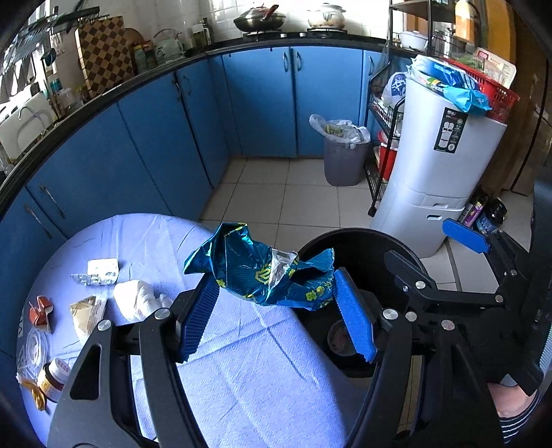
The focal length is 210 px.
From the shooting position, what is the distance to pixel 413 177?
0.56m

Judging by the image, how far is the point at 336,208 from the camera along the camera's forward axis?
3.513 feet

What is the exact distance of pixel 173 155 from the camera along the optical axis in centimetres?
78.0

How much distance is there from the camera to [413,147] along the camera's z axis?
513 millimetres

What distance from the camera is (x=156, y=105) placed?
0.62 metres

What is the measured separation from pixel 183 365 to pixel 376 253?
324 millimetres

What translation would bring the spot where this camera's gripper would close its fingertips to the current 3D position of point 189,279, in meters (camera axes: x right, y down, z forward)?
(-0.092, 0.027, 0.080)

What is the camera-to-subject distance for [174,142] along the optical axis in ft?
2.54

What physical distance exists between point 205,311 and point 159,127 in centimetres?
81.2

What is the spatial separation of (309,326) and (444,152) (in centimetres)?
58.3

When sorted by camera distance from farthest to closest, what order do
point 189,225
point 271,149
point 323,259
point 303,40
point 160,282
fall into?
point 271,149
point 303,40
point 189,225
point 160,282
point 323,259

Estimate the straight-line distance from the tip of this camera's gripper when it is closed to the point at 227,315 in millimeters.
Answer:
87

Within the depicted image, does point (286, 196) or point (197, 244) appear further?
point (286, 196)

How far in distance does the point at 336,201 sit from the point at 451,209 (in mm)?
613

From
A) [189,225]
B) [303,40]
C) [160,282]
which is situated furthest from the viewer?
[303,40]

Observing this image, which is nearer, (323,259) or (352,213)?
(323,259)

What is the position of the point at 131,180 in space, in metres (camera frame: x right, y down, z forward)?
(-0.466, -0.135, 0.572)

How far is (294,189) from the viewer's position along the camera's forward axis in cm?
119.0

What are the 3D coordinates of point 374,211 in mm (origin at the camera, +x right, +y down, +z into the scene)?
(489, -55, 977)

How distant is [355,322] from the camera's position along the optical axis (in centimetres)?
7.6

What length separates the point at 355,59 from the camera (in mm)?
799

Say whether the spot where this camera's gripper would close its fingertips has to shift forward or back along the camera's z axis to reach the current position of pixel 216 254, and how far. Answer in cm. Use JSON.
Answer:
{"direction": "back", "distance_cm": 3.4}

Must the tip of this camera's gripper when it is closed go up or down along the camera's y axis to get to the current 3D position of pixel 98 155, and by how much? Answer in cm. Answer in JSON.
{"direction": "up", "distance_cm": 21.8}

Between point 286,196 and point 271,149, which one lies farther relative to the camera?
point 271,149

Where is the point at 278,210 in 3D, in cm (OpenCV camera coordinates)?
(1.5, -6.2, 109.8)

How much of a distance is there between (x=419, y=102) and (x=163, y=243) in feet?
2.16

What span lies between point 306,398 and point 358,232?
0.821ft
